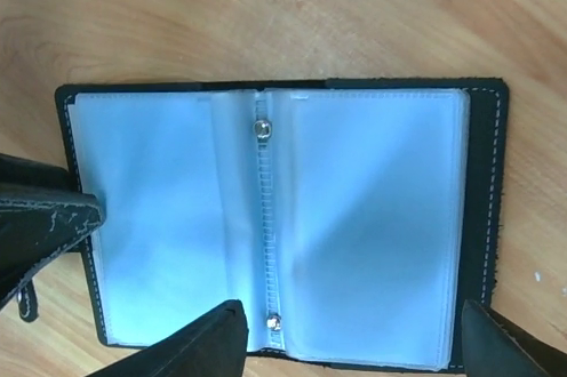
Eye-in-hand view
### The card holder seen at (285, 190), relative to the gripper: left side or right side? Tell me briefly.
I'm going with left.

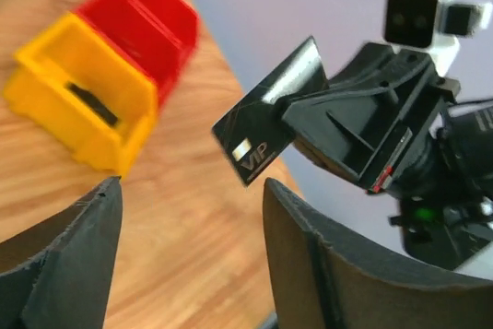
### The grey credit card, relative to the gripper: left side or right side? Tell me briefly.
I'm going with right.

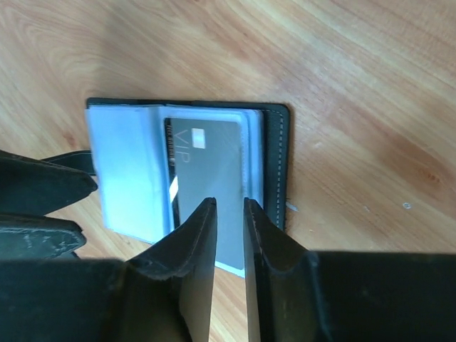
### The stitched black cover seen at (277, 113), relative to the gripper: left side or right side? Tell me briefly.
I'm going with right.

